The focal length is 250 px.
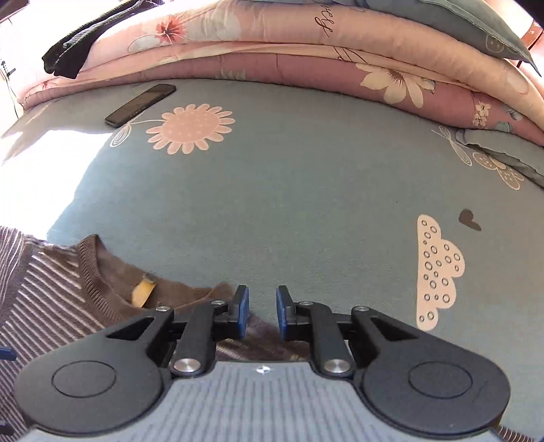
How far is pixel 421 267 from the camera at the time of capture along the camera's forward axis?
224 millimetres

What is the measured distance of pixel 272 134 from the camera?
0.35m

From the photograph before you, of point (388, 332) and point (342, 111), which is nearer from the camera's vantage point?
point (388, 332)

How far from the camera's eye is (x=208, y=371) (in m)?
0.06

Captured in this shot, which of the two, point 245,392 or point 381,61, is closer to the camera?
point 245,392

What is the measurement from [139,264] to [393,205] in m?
0.29

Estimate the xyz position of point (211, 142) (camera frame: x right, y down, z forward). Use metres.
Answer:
(-0.075, -0.132, 0.348)

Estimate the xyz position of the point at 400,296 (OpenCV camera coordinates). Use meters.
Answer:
(0.130, 0.060, 0.209)

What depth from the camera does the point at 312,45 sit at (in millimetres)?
376

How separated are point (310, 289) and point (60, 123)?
28.27 inches

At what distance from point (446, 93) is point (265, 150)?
0.39m

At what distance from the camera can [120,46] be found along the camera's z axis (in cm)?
43.4

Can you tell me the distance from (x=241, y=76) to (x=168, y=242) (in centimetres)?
40.6

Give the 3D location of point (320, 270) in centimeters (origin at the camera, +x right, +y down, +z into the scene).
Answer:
(5.3, 3.4, 23.1)

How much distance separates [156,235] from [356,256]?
0.21 meters

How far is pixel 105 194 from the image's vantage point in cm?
29.8

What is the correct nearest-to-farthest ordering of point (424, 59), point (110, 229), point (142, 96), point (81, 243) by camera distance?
point (81, 243), point (110, 229), point (424, 59), point (142, 96)

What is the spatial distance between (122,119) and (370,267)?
496 mm

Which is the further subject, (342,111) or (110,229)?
(342,111)

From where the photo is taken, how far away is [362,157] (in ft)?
1.05

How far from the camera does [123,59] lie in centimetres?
47.1

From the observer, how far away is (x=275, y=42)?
39.3 centimetres

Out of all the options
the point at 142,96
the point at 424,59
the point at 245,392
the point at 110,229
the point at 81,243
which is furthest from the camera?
the point at 142,96
